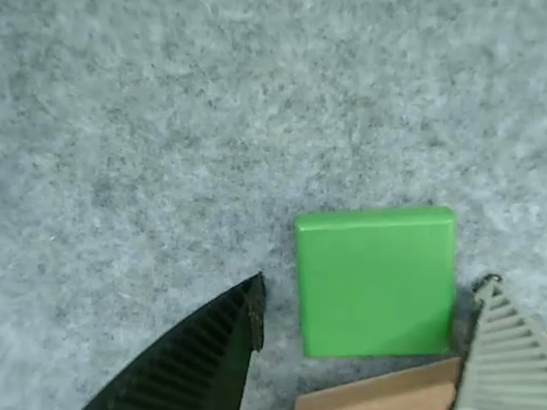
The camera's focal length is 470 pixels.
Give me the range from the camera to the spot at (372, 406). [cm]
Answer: 11.4 centimetres
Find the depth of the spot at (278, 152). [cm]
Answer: 10.8 centimetres
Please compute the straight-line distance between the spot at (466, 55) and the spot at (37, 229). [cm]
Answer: 10.6 centimetres
